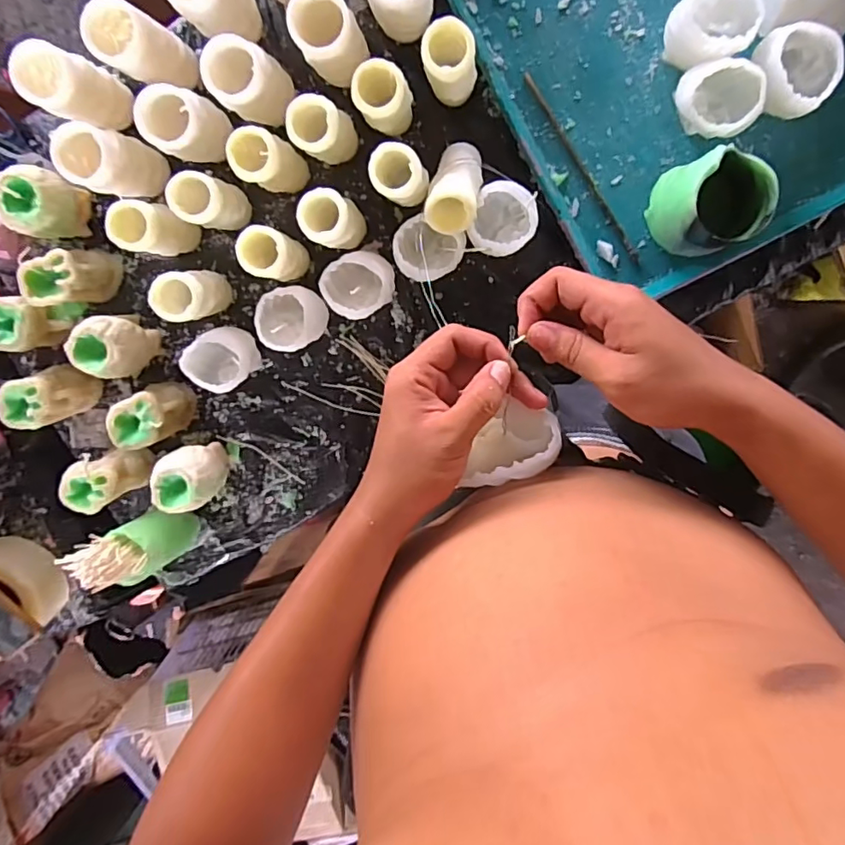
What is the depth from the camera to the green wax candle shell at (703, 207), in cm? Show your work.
Edges: (648, 232), (774, 171)
Actual size across the line of sight ≈ 13.8 cm
Apparent size = sqrt((774 - 648)^2 + (232 - 171)^2) = 140 px
Focal length ≈ 540 px
Distance from the camera = focal length * actual size / apparent size = 540 * 13.8 / 140 = 53.2 cm
